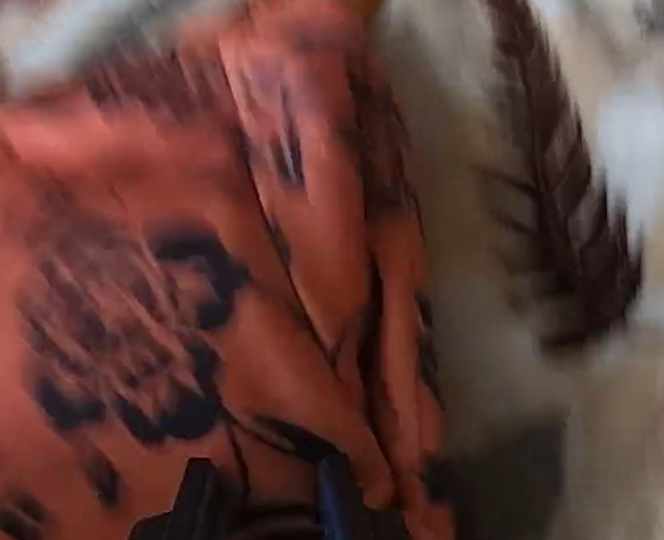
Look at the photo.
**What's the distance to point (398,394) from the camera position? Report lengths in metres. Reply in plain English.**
0.116 meters.

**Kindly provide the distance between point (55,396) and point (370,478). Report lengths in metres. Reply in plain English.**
Roughly 0.081 meters in a straight line.

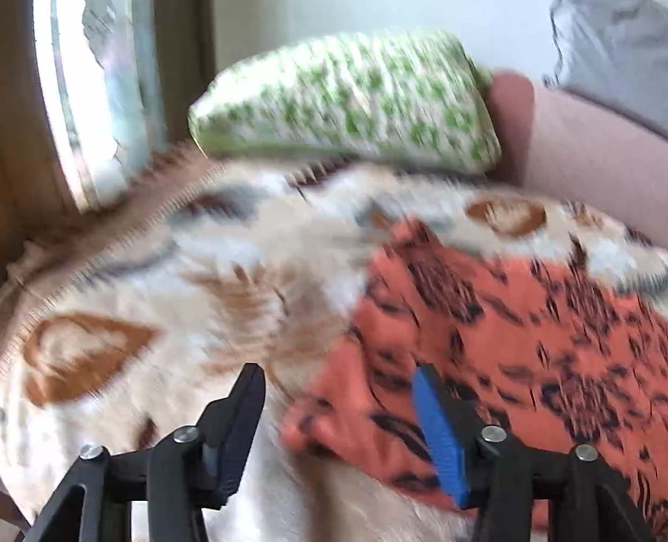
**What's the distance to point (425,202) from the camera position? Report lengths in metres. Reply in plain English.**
0.446 meters.

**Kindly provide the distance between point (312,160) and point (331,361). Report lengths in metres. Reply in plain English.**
Roughly 0.399 meters in a straight line.

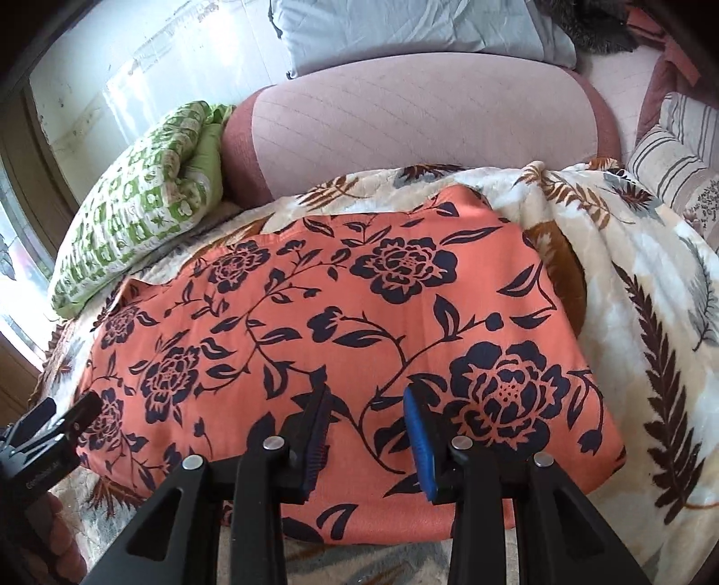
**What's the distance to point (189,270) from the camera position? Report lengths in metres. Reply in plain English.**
0.287 meters.

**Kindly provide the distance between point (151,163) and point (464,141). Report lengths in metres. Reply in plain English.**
Roughly 0.505 meters in a straight line.

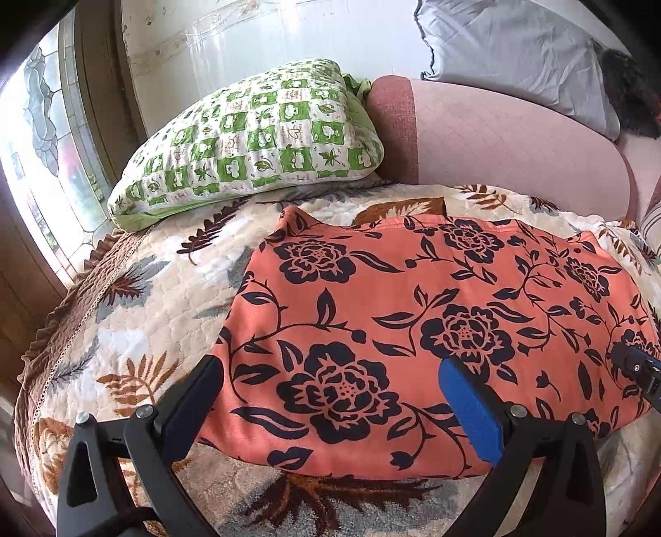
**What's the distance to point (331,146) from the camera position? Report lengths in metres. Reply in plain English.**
0.314 meters.

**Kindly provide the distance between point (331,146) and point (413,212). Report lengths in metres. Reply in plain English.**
Roughly 0.147 meters in a straight line.

